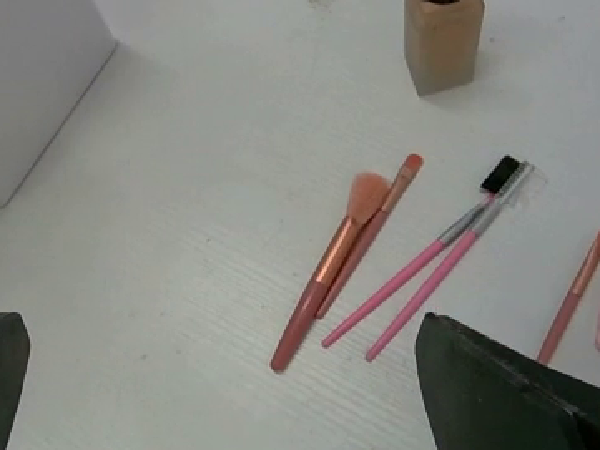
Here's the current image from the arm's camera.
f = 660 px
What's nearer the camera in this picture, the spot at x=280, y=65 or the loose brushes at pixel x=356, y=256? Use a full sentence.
The nearer to the camera, of the spot at x=280, y=65 and the loose brushes at pixel x=356, y=256, is the loose brushes at pixel x=356, y=256.

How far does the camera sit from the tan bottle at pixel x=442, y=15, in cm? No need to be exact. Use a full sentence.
The estimated depth of the tan bottle at pixel x=442, y=15 from the camera is 32 cm.

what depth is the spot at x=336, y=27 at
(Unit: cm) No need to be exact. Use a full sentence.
The z-distance from the camera to the spot at x=336, y=27 is 41 cm.

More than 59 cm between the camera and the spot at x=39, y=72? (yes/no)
no

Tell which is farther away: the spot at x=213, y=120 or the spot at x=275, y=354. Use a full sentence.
Between the spot at x=213, y=120 and the spot at x=275, y=354, the more distant from the lens is the spot at x=213, y=120.

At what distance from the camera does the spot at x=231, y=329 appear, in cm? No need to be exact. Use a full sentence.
The camera is separated from the spot at x=231, y=329 by 35 cm.

